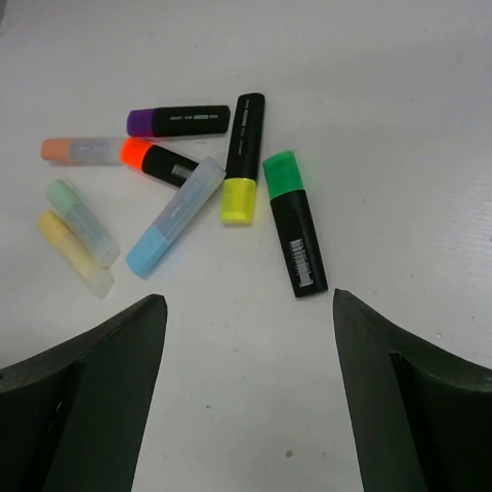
If the purple cap seen at <139, 120> tows the green cap seen at <283, 179> behind it, which way is the pair heading in the image, left or right?
left

If the purple cap seen at <139, 120> is going to bump into the green cap seen at <283, 179> by moving sideways, it has to move which way in the picture, left or right?
right

